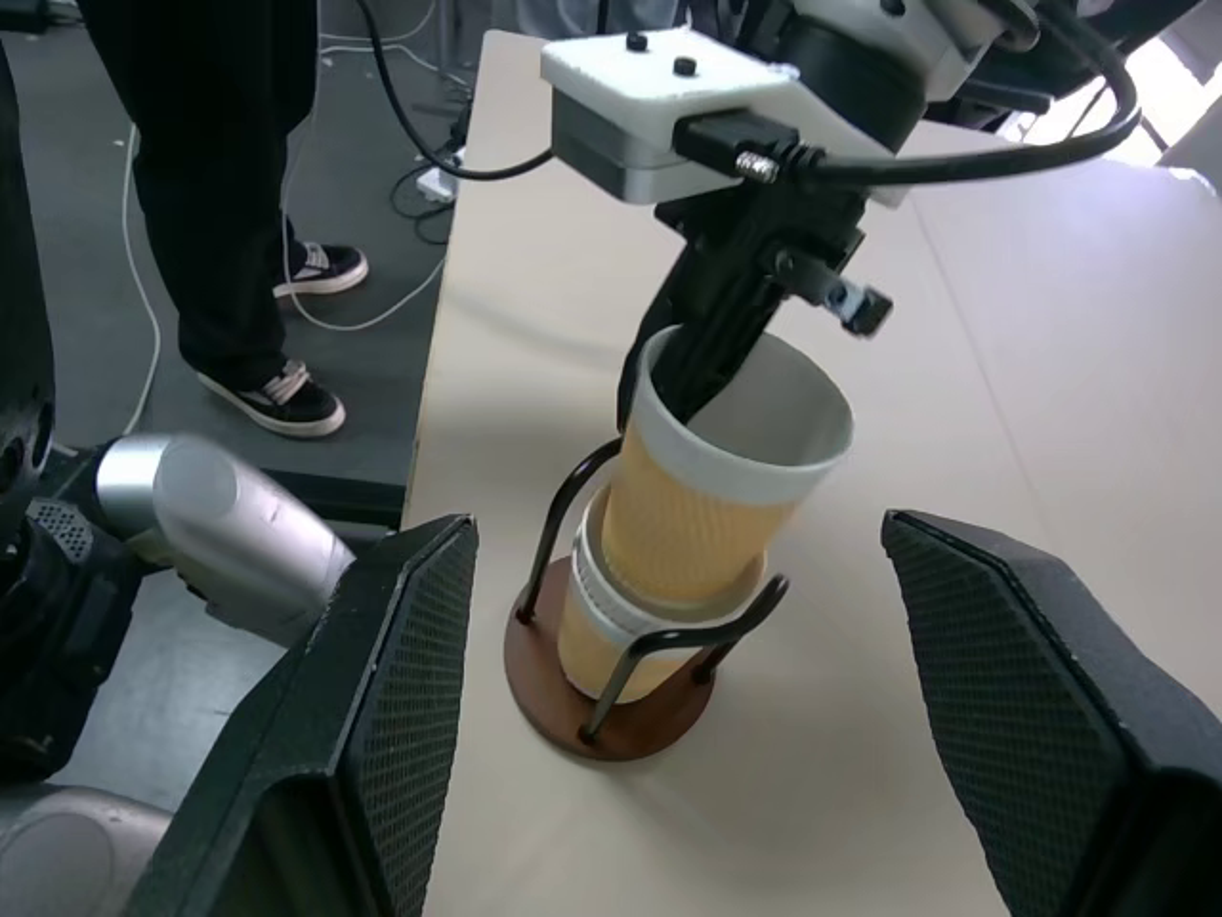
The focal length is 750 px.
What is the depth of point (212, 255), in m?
0.98
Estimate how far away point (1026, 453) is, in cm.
50.6
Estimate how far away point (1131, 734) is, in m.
0.06
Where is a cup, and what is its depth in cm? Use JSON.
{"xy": [707, 491], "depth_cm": 21.6}
